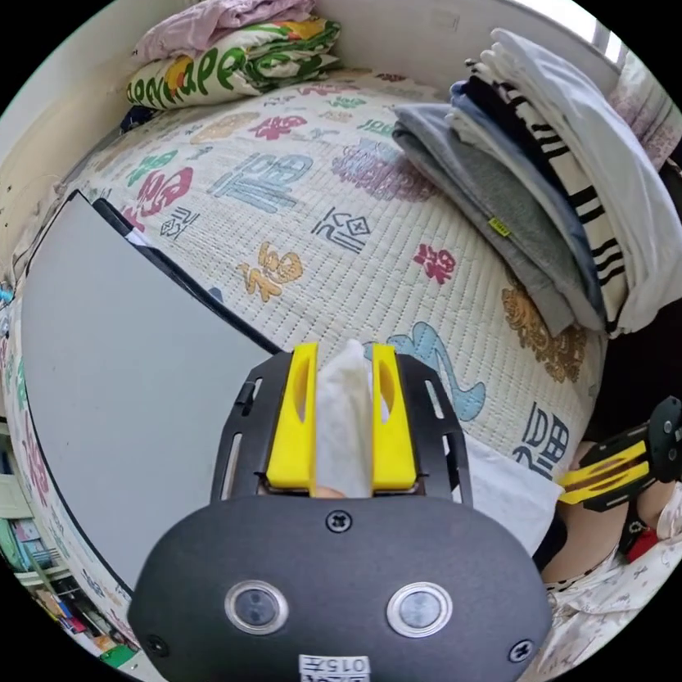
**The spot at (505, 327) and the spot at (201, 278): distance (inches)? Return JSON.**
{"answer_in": 12.9}

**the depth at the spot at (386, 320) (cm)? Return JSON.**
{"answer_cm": 20.5}

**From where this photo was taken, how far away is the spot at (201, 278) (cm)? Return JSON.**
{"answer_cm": 21.5}

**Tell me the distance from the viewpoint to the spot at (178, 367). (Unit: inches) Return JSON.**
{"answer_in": 6.7}

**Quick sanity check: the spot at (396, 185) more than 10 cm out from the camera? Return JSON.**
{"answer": true}

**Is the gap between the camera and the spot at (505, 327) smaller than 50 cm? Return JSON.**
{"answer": true}

